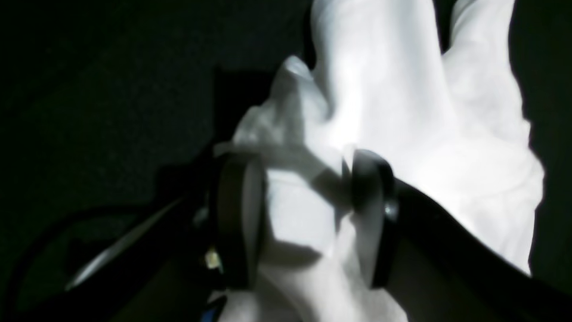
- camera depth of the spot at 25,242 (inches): 5.4
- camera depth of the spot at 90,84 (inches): 5.7
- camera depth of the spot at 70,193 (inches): 5.6
